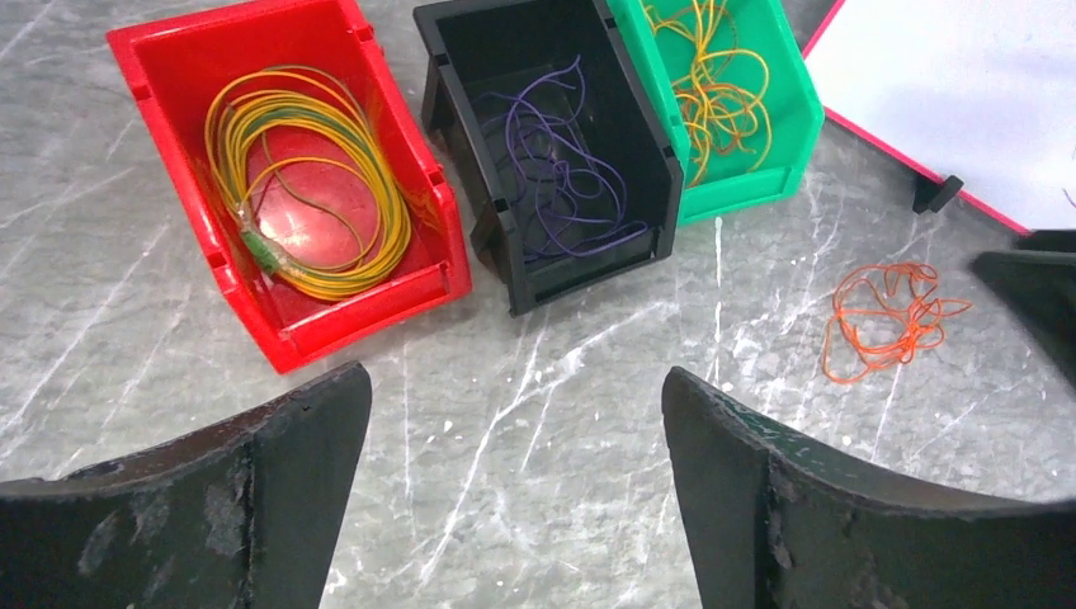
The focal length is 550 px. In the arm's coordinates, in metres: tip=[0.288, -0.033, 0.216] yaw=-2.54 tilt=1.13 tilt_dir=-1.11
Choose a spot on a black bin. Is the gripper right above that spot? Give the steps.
Black bin: at (499, 41)
Where the gripper would land: (435, 404)
Error right in the picture ≈ 0.024 m
Error up in the picture ≈ 0.230 m
Picture right, in the arm's axes = (cos(yaw), sin(yaw)) = (cos(-2.54), sin(-2.54)) = (-0.824, -0.566)
Picture up, in the arm's axes = (-sin(yaw), cos(yaw)) = (0.566, -0.824)
Move = error right · picture right + error up · picture up = 0.024 · (-0.824, -0.566) + 0.230 · (0.566, -0.824) = (0.110, -0.203) m
Goal = tip + move = (0.288, -0.033) + (0.110, -0.203) = (0.398, -0.236) m
Length of the move = √(0.110² + (-0.203)²) = 0.231 m
Lined up (within 0.02 m)? 0.231 ≥ 0.02, so no
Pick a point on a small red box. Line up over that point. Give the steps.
Small red box: at (184, 53)
Where the gripper would land: (435, 404)
Error right in the picture ≈ -0.144 m
Error up in the picture ≈ 0.170 m
Picture right, in the arm's axes = (cos(yaw), sin(yaw)) = (cos(-2.54), sin(-2.54)) = (-0.824, -0.566)
Picture up, in the arm's axes = (-sin(yaw), cos(yaw)) = (0.566, -0.824)
Move = error right · picture right + error up · picture up = -0.144 · (-0.824, -0.566) + 0.170 · (0.566, -0.824) = (0.215, -0.059) m
Goal = tip + move = (0.288, -0.033) + (0.215, -0.059) = (0.503, -0.092) m
Length of the move = √(0.215² + (-0.059)²) = 0.223 m
Already lined up (within 0.02 m)? 0.223 ≥ 0.02, so no
